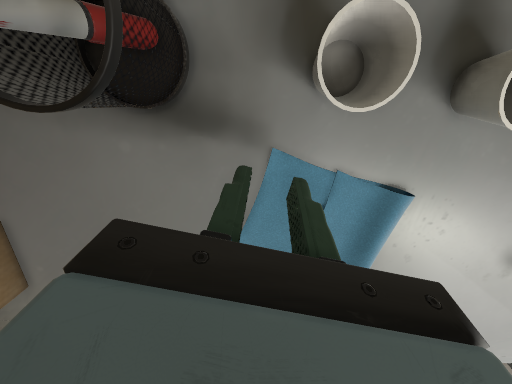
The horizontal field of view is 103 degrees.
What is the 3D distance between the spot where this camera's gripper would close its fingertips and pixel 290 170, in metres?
0.056

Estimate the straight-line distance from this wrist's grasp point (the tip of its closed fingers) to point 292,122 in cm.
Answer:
6.8

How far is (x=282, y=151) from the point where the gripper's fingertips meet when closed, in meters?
0.055

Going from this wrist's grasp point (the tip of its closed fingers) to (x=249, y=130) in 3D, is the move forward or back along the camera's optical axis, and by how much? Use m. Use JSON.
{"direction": "forward", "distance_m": 0.035}

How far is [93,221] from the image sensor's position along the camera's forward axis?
22.4cm

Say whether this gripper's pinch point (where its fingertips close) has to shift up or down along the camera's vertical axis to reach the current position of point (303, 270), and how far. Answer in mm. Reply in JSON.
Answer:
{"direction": "down", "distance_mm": 30}

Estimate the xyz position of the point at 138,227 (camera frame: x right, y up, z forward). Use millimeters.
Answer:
(-36, -11, 63)

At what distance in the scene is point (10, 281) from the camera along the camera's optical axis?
0.782 ft

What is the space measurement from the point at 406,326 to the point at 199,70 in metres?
0.196

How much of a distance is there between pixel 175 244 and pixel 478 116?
230mm

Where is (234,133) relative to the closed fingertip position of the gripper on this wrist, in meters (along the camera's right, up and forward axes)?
(-0.030, 0.047, 0.036)

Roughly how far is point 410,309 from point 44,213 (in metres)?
0.316

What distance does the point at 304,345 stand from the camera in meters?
0.044

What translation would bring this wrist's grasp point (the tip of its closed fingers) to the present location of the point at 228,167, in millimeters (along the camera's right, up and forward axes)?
(-37, 18, 48)

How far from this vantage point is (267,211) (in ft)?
0.718

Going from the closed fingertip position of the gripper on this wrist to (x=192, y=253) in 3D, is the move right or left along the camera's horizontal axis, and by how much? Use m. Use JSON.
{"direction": "left", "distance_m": 0.029}

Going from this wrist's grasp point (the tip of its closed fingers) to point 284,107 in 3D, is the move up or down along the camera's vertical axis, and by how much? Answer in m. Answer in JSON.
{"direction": "up", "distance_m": 0.067}

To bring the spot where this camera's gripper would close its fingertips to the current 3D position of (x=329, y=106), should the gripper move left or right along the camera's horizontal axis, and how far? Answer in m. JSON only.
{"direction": "right", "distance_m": 0.054}

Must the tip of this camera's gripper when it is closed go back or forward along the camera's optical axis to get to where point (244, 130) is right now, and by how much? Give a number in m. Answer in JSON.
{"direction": "forward", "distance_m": 0.035}

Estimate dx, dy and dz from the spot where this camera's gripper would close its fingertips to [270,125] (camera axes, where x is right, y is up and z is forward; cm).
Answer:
(0.3, 5.4, 3.3)
